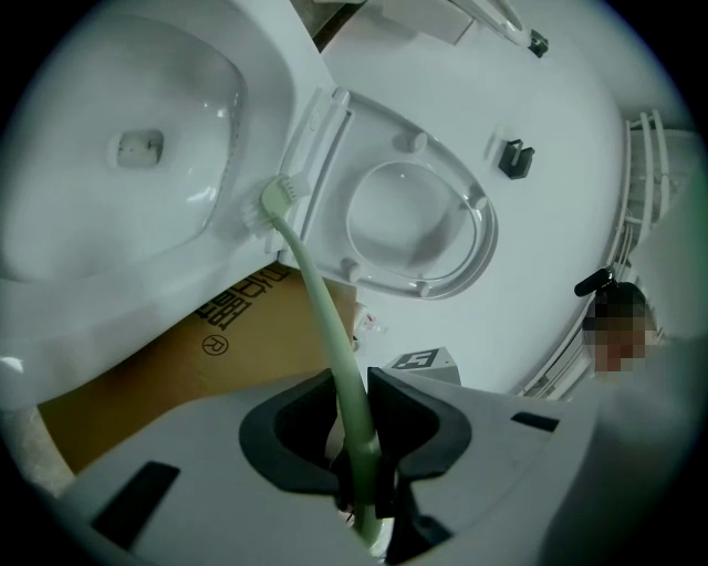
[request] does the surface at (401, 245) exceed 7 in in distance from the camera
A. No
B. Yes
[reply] B
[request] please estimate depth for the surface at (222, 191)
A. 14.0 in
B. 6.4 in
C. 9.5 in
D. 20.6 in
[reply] C
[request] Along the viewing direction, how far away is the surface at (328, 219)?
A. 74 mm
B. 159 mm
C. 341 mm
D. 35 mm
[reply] C
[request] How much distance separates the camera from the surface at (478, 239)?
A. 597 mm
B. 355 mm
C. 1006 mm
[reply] B
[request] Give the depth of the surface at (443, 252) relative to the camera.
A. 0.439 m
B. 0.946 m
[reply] A
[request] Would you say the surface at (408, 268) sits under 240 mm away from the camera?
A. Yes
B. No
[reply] B
